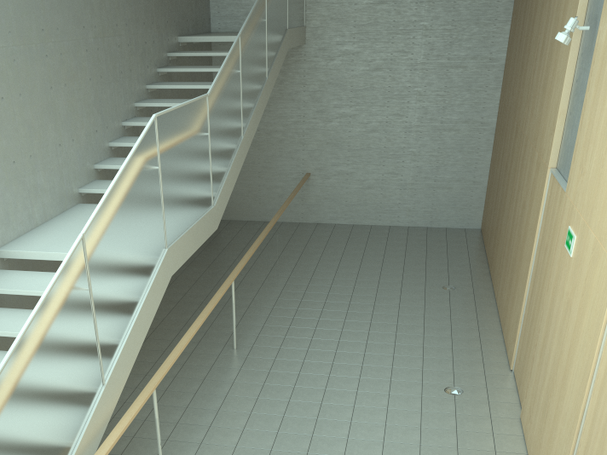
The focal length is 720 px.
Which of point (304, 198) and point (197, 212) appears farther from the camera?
point (304, 198)

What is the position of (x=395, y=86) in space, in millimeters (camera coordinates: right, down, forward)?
(1457, -2142, 13145)

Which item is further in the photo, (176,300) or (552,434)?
(176,300)

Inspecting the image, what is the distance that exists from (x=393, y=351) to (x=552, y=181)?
240 cm

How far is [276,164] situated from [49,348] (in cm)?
981

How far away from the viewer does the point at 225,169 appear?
818 cm

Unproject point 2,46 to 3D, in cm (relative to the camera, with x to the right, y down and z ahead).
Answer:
(-255, -147, 674)

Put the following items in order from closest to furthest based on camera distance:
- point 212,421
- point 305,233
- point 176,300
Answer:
point 212,421 → point 176,300 → point 305,233

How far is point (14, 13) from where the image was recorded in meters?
6.99

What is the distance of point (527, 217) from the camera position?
8156 millimetres

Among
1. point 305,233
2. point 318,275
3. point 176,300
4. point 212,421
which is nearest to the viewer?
point 212,421

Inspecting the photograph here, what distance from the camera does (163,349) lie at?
8264 millimetres

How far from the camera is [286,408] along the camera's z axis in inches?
272

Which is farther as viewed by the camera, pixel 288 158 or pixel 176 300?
pixel 288 158

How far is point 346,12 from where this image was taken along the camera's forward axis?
42.7ft

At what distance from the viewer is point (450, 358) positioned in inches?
319

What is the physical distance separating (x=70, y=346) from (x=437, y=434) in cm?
356

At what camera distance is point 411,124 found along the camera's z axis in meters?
13.2

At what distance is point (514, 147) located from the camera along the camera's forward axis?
33.2ft

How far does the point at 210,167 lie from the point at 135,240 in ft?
7.10

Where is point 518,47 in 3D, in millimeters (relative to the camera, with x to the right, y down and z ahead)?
(2859, -2260, 11162)

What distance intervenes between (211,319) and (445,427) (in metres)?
3.65

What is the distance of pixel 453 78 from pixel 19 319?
9.11m
